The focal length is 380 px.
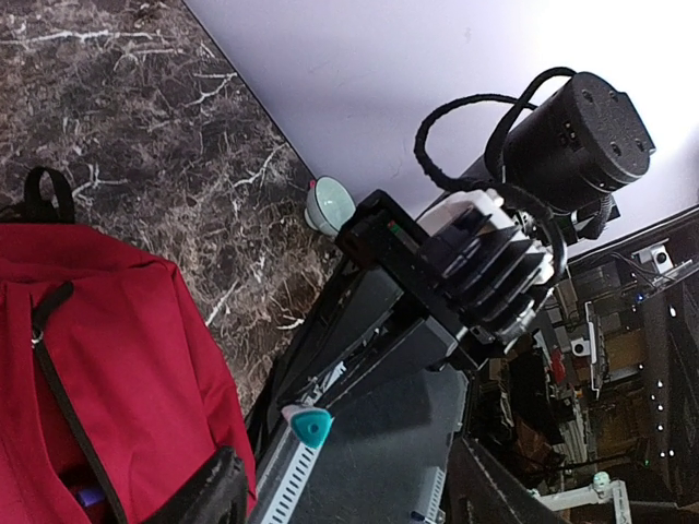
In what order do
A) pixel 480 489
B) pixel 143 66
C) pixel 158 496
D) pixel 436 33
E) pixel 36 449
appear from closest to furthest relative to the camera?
pixel 480 489, pixel 36 449, pixel 158 496, pixel 143 66, pixel 436 33

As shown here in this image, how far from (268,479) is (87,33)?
0.672 m

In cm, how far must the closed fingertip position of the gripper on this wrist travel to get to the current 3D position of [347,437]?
49.7

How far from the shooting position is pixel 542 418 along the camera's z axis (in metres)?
3.016

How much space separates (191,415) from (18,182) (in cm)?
30.2

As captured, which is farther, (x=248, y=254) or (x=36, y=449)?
(x=248, y=254)

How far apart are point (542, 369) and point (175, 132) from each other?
3.676 meters

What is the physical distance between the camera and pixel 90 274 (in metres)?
0.248

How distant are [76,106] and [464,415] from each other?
40.68 inches

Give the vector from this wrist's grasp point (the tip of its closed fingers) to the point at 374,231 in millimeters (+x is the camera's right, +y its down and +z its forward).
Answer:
(13, -68, 73)

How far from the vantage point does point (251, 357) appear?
0.465m

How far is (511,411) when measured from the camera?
3.030 m

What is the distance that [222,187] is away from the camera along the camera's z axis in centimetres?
52.7

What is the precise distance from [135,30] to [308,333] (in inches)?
22.72

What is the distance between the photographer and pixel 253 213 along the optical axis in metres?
0.562

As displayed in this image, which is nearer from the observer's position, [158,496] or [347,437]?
[158,496]

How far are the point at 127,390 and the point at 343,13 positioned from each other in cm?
68.5

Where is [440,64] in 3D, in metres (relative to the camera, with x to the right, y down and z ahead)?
(0.182, -0.359, 0.597)

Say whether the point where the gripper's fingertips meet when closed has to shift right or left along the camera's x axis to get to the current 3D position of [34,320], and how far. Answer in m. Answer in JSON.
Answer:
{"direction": "left", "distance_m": 0.193}

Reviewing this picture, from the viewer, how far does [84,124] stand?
14.53 inches

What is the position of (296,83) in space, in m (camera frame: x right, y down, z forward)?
(-0.088, -0.364, 0.697)

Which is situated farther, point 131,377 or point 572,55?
point 572,55

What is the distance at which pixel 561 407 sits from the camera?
3.176 metres

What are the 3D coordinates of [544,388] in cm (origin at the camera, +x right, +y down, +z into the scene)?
(189.7, 115.6, 299.5)

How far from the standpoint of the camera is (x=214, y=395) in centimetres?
36.0

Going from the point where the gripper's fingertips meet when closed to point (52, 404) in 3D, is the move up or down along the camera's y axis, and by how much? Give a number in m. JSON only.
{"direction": "down", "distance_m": 0.034}

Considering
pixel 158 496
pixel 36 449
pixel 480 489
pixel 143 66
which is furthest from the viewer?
pixel 143 66
